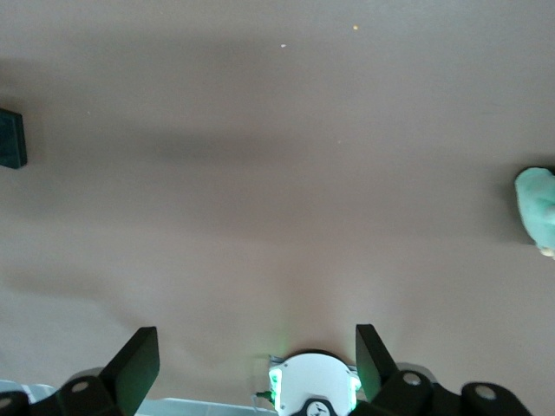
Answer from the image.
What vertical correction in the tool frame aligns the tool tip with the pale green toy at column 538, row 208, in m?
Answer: up by 0.033
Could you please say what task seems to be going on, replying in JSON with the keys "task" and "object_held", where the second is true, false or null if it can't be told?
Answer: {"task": "unclear; a gripper is over or facing a mostly bare surface with objects at its edges", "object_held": null}
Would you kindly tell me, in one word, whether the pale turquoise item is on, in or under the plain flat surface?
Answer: On
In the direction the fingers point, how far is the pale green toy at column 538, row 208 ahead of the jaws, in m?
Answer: 0.236
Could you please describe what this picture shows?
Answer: A plain greyish-beige surface is seen from a robot or hand-held gripper's camera, with black gripper parts and a white device with glowing green lights at the bottom, a dark block-like object at the left edge and a pale green object at the right edge.
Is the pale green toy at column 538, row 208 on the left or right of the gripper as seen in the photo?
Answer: right
